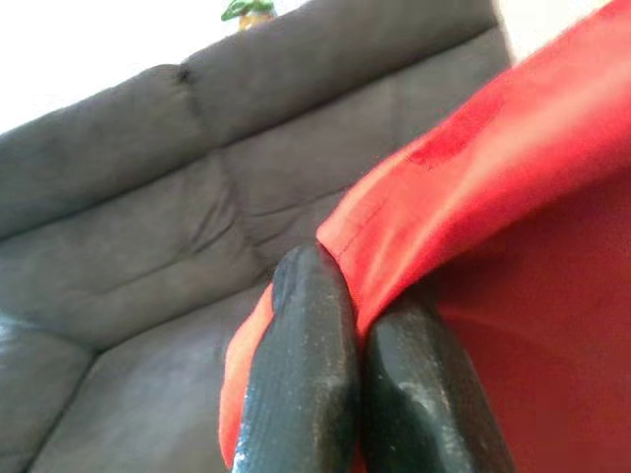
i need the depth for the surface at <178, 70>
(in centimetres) The surface at <178, 70> appears at a camera distance of 86.6 cm.
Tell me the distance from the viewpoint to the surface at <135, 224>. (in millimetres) The surface at <135, 224> is at a depth of 887 mm.
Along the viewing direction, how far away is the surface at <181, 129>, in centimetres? From the lens, the surface at <181, 129> is about 86.1 cm away.
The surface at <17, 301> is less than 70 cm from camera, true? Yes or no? No.
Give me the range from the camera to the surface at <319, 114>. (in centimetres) Relative to the camera, the surface at <319, 114> sits at a depth of 87.2 cm.
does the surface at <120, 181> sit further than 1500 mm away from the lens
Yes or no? No.
